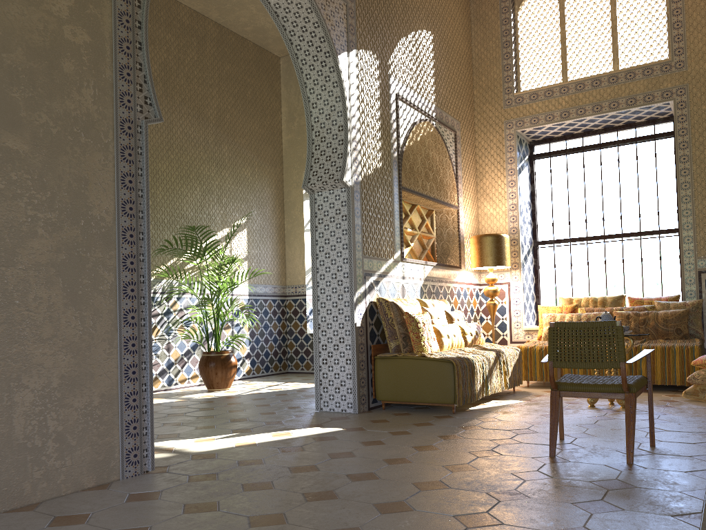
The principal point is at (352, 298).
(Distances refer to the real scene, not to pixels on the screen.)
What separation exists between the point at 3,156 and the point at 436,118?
26.6 ft

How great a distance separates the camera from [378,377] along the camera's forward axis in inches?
336

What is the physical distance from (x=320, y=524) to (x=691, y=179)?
974cm

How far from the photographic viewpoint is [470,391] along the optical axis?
8218 mm

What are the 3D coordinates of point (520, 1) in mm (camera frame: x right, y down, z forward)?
(3422, -6082, 12495)

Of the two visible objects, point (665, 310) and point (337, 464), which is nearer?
point (337, 464)

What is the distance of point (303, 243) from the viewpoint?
1503 centimetres

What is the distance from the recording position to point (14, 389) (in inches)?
173

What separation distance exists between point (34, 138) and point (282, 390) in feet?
24.7

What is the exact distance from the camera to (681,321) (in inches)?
394

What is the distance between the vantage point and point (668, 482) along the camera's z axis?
455 cm

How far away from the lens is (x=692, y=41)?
34.9 feet

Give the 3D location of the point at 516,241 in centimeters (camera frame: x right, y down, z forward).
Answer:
(326, -114, 1222)

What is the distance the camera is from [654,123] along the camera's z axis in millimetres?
11830

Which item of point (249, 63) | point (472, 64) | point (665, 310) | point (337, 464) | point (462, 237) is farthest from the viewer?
point (249, 63)

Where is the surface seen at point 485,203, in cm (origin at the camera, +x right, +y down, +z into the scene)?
(272, -197, 1257)

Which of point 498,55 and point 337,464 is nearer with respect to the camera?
point 337,464

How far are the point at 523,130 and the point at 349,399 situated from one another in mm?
7075

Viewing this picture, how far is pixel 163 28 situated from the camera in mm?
12279

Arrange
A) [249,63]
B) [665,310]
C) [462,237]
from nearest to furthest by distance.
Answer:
[665,310], [462,237], [249,63]

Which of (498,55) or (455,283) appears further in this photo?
(498,55)

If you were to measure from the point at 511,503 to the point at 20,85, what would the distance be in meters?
4.64

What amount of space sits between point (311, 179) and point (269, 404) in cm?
354
